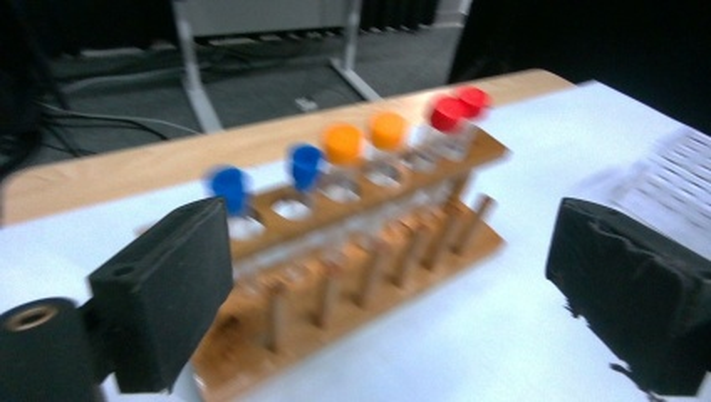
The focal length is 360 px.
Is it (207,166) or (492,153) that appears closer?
(492,153)

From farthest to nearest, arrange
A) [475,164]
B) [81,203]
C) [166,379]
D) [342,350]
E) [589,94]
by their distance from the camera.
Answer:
[589,94] → [81,203] → [475,164] → [342,350] → [166,379]

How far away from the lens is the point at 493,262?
295mm

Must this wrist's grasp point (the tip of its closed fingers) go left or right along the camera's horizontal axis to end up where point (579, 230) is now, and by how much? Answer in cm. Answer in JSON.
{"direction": "right", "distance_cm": 3.7}

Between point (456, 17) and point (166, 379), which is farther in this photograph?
point (456, 17)

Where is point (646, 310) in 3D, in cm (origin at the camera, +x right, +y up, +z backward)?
(5.0, -1.9, -6.2)

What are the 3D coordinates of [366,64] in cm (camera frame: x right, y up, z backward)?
(6.8, 74.1, -197.0)

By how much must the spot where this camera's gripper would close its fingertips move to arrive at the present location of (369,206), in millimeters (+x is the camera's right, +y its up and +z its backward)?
(-2, 3, -94)

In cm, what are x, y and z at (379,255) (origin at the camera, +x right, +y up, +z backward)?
(1.4, -3.0, -20.3)

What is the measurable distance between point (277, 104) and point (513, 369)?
4.983ft

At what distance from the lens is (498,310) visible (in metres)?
0.263

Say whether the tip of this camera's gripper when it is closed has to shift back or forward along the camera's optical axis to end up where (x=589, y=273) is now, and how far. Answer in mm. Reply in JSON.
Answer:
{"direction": "back", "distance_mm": 38}

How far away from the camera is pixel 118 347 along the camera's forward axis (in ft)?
0.200

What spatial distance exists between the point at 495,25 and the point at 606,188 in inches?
48.52

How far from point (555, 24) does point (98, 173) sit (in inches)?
54.87

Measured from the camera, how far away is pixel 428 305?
0.258 meters

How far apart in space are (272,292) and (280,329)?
0.030m

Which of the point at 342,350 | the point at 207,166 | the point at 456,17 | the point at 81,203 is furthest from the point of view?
the point at 456,17

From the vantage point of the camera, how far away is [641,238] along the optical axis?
6.6 centimetres

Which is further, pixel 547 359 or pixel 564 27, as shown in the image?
pixel 564 27

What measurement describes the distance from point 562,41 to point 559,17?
7.7cm

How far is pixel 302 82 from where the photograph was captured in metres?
1.756

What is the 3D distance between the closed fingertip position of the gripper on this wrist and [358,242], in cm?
15.5

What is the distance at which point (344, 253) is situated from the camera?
259 mm

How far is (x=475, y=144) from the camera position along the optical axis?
0.260 metres

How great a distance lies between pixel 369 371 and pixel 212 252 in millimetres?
172

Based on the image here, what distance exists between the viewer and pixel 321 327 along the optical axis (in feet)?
0.718
